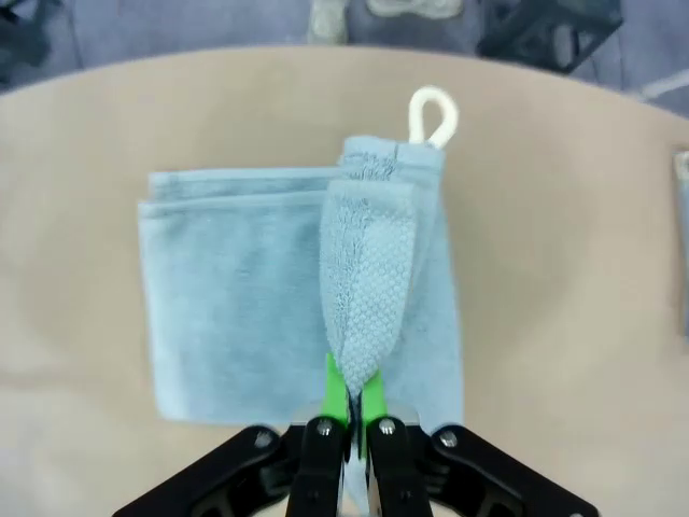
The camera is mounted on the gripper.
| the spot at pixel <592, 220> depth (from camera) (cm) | 26.2 |
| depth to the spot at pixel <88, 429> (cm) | 27.3 |
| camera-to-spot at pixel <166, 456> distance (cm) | 27.8 |
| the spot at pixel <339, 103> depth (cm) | 24.7 |
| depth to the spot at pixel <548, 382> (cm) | 27.7 |
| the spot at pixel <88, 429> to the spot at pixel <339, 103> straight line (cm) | 33.9 |
